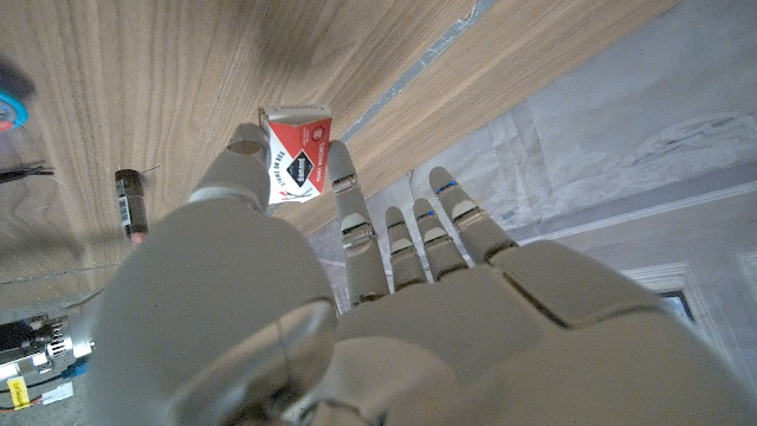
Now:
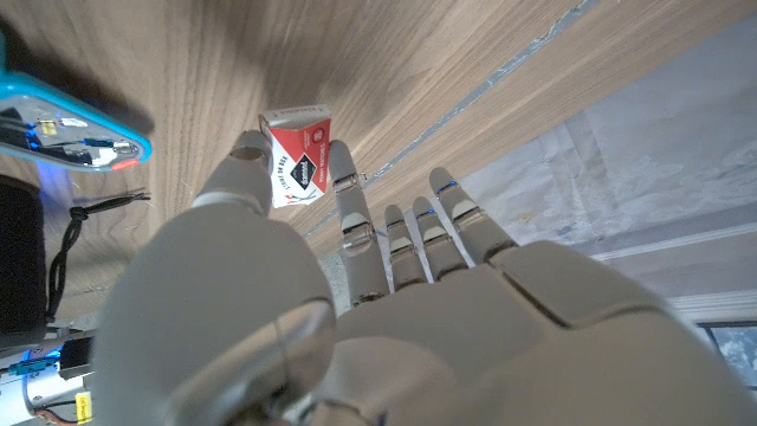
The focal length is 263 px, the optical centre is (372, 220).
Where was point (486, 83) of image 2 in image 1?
[419, 63]
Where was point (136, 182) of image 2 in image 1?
[31, 154]
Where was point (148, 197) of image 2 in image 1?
[50, 171]
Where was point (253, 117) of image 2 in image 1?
[160, 84]
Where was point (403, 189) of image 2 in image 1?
[360, 175]
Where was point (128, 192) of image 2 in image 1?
[23, 165]
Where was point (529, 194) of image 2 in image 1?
[478, 180]
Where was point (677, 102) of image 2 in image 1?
[603, 93]
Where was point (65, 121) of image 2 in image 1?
out of view
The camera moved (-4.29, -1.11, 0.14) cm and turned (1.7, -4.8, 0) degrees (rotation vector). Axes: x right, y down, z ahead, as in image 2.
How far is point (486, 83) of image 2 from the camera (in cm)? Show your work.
In image 1: (419, 63)
Lens distortion: small, but non-square pixels can throw off triangulation
Estimated depth ≈ 25.3 cm
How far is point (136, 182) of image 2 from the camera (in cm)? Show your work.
In image 1: (31, 154)
Lens distortion: small
With the camera's turn undone = (31, 154) rotated by (-1.7, 4.8, 0) degrees = (86, 168)
Parallax in x = 86 − 136 = -50 px
Pixels from centre = 86 − 372 = -286 px
Depth = (focal length × move right − pixels from centre × move ahead) ÷ parallax = (263 × (-4.29) − (-286) × 0.14) ÷ (-50) = (-1128.27 − (-40.04)) ÷ (-50) = -1088.23 ÷ (-50) = 21.8 cm
